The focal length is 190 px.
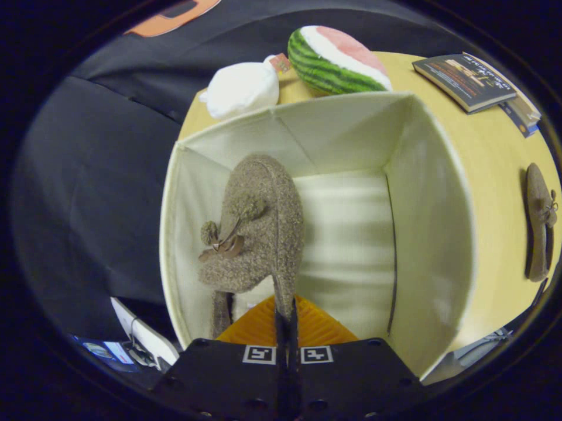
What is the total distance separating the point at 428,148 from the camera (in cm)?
8.9

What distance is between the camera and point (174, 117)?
2.154 ft

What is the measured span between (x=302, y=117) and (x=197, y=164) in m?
0.11

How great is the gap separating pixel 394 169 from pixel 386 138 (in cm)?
5.1

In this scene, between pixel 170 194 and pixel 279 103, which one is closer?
pixel 170 194

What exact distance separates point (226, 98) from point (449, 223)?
336 mm

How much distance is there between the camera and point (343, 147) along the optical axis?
16.9 centimetres

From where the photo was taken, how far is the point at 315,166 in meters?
0.22

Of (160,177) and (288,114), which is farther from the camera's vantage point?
(160,177)

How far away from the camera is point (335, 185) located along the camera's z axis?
0.785ft

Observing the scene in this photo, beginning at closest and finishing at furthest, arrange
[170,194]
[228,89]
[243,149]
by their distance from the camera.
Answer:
[170,194] → [243,149] → [228,89]

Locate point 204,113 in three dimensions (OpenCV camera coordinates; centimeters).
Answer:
(-20.7, -29.4, 40.7)

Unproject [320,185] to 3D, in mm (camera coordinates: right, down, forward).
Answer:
(52, -38, 246)

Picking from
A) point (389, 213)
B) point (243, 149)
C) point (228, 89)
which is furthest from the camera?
point (228, 89)

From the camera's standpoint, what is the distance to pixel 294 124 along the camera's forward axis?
13.4 centimetres

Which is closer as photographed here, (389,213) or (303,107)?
(303,107)

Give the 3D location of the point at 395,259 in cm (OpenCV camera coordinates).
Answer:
(13.7, 6.7, 19.0)

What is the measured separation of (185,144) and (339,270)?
23.1 centimetres

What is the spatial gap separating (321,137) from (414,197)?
0.10m

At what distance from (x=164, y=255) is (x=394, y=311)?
262 millimetres

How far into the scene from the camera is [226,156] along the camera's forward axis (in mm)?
183

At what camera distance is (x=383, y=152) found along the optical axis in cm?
17.0

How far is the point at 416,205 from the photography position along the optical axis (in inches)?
5.09
